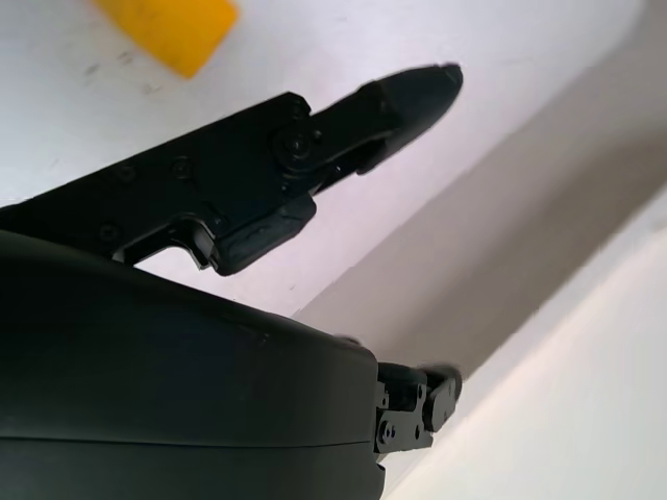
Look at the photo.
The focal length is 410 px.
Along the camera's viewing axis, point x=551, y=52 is 0.64 metres out.
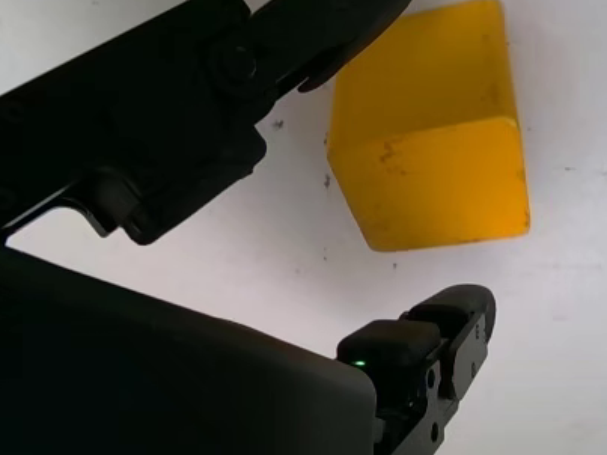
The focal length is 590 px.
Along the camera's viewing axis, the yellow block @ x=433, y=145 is 0.14 metres out.
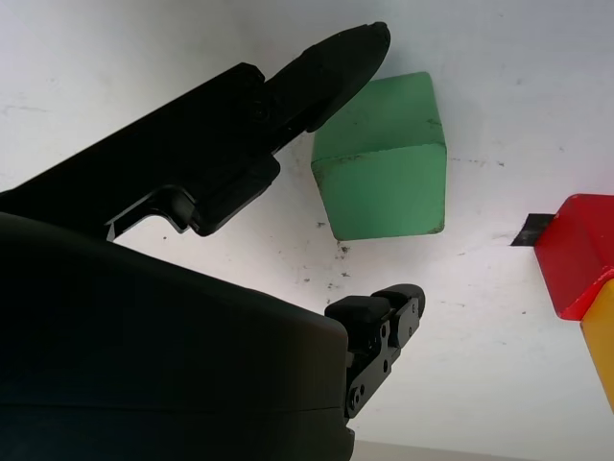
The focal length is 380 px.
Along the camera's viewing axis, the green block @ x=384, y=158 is 0.13 metres out.
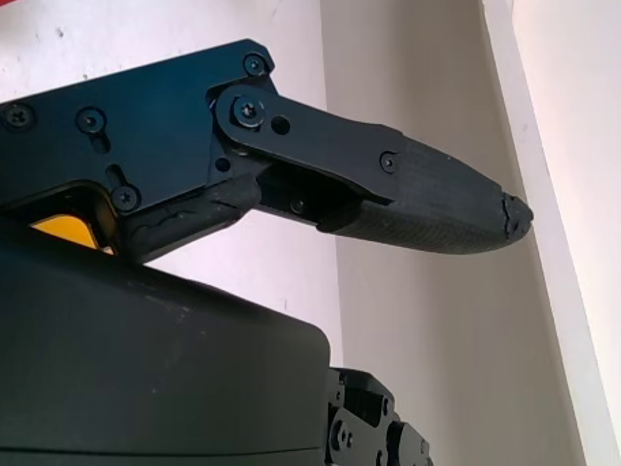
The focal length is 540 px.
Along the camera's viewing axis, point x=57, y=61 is 0.26 metres out.
